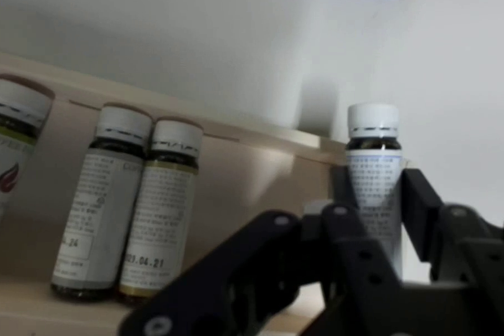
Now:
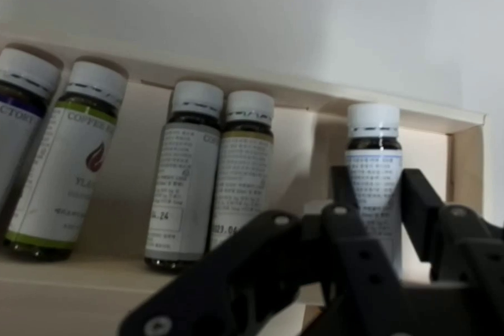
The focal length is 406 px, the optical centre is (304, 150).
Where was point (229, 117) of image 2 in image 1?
[153, 146]
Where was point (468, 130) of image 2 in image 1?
hidden
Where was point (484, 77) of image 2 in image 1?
[418, 120]
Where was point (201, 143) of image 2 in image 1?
[120, 171]
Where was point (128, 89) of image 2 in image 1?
[53, 110]
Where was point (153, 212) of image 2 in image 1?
[64, 238]
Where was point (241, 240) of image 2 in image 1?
on the gripper
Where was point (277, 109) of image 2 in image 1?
[206, 140]
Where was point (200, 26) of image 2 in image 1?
[138, 48]
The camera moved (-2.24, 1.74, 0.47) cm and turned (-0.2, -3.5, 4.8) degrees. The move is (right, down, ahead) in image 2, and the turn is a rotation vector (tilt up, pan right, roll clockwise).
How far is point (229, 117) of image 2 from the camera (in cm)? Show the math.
Same point in image 1: (153, 146)
Lens distortion: small
With the camera's turn undone = (153, 146) rotated by (0.2, 3.5, -4.8) degrees = (181, 156)
Shift in x = 181 − 229 = -48 px
Pixels from centre = 181 − 304 = -123 px
Depth = (focal length × move right − pixels from centre × move ahead) ÷ shift = (406 × (-2.24) − (-123) × 0.47) ÷ (-48) = (-909.44 − (-57.81)) ÷ (-48) = -851.63 ÷ (-48) = 17.7 cm
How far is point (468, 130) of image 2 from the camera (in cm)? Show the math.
Same point in image 1: hidden, so can't triangulate
Depth ≈ 20.8 cm
